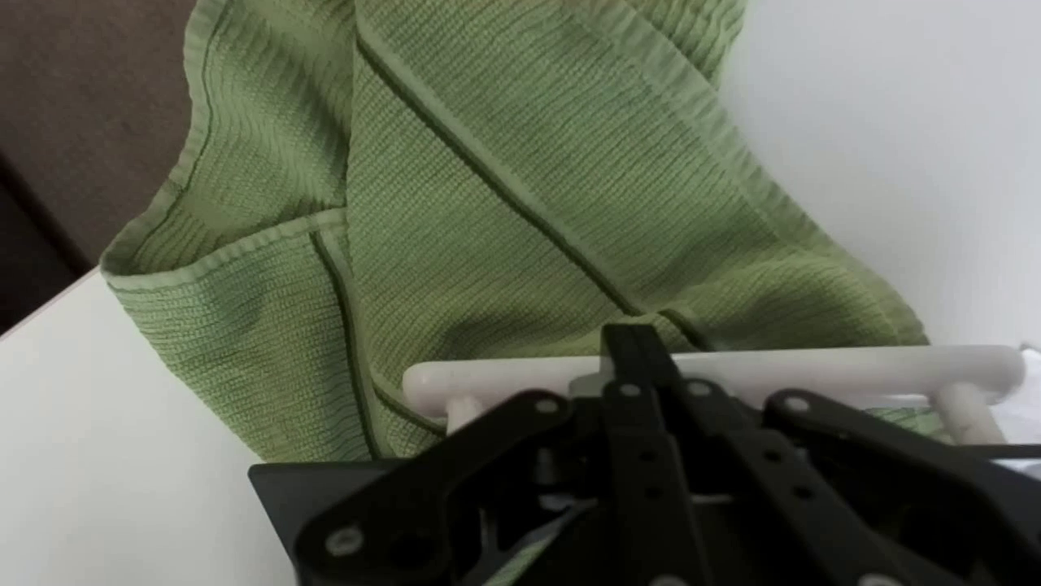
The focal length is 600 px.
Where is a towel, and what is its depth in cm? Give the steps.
Pixel: (504, 212)
Opposite edges: (123, 230), (821, 230)
Span in pixels = 821 − 123 = 698 px
Real span ≈ 26.2 cm
Depth = focal length × real span ÷ span in pixels = 600 × 26.2 ÷ 698 = 22.5 cm
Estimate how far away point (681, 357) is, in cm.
19.1
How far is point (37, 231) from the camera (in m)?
1.004
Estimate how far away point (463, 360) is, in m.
0.206
